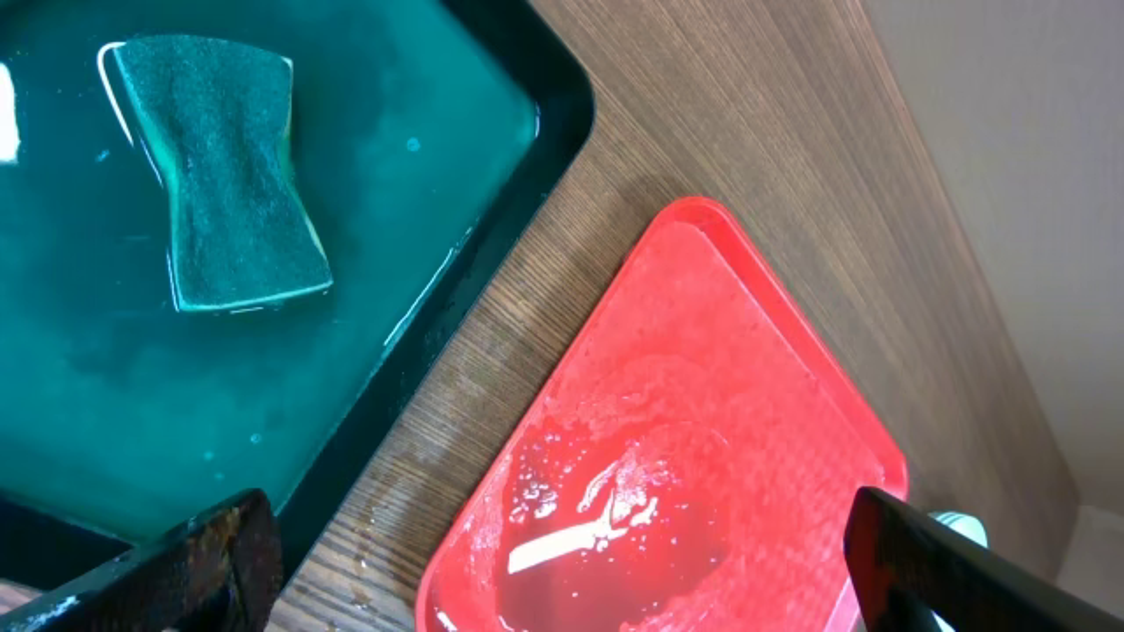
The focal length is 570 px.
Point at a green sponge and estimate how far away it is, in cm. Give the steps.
Location: (208, 86)
Endpoints: (198, 38), (249, 307)
Size in pixels = sqrt((249 - 198)^2 + (307 - 38)^2) = 274 px
True size ≈ 8.9 cm
Depth = focal length * true size / size in pixels = 570 * 8.9 / 274 = 18.5 cm
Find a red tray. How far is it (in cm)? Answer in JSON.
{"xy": [654, 517], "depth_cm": 36.2}
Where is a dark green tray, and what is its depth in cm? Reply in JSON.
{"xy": [53, 550], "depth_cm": 18.8}
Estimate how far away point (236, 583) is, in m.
0.084
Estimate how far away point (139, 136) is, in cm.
20.1
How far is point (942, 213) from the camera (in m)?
0.542
